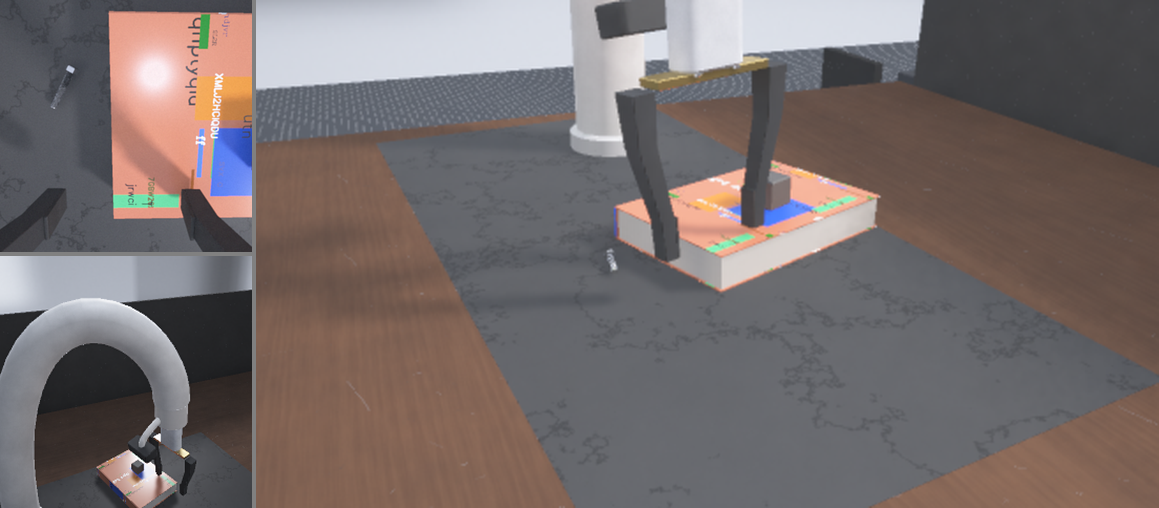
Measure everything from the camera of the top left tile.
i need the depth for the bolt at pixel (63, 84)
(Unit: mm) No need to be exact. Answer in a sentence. The bolt at pixel (63, 84) lies at roughly 156 mm from the camera.
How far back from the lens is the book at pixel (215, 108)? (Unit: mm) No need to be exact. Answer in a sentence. The camera's distance to the book at pixel (215, 108) comes out to 133 mm.
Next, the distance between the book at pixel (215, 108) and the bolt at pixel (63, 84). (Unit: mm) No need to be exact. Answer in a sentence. The distance of the book at pixel (215, 108) from the bolt at pixel (63, 84) is about 97 mm.
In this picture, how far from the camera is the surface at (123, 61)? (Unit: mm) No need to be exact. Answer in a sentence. Measured from the camera, the surface at (123, 61) is 129 mm away.
